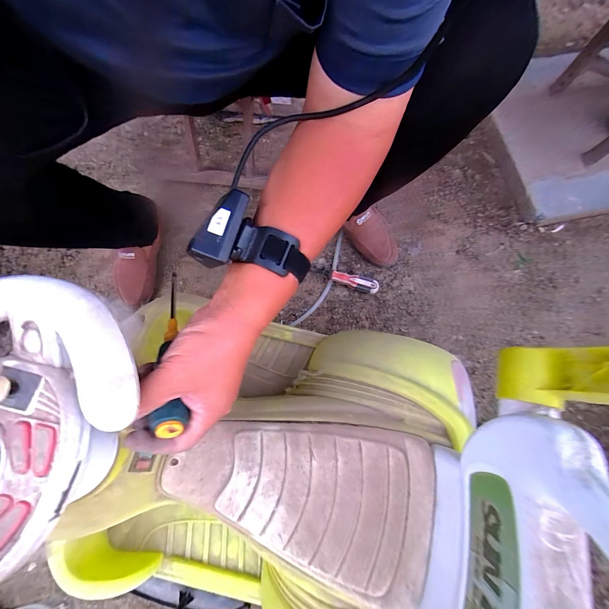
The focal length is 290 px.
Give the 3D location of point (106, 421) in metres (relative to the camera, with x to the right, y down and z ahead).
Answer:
(-0.134, 0.079, 0.193)

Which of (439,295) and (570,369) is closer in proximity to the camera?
(570,369)

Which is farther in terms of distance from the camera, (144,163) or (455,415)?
(144,163)

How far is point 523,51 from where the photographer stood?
0.294m

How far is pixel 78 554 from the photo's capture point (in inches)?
14.85

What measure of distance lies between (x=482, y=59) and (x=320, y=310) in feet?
1.569

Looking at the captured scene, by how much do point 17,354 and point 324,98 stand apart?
32.0 cm

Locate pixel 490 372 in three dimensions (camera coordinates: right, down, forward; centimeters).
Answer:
(39.1, 14.3, 60.2)

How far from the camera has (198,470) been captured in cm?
33.2

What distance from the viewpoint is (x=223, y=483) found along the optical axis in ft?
1.099

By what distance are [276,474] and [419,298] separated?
1.639 feet

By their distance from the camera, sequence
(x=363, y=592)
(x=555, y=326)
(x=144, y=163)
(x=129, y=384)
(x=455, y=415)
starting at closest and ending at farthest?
(x=129, y=384) → (x=363, y=592) → (x=455, y=415) → (x=555, y=326) → (x=144, y=163)

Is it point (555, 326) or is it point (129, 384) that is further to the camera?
point (555, 326)

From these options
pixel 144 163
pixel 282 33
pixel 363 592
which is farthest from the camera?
pixel 144 163

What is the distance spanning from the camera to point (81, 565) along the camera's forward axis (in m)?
0.374

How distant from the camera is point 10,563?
0.599ft

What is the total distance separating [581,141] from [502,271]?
492mm

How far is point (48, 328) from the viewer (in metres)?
0.211

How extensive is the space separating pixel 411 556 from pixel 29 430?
1.202 ft

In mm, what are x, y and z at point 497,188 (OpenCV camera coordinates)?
(514, -310, 763)

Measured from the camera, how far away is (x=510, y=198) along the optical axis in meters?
0.732

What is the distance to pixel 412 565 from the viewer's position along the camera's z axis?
295 millimetres

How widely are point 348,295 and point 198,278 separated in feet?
1.174
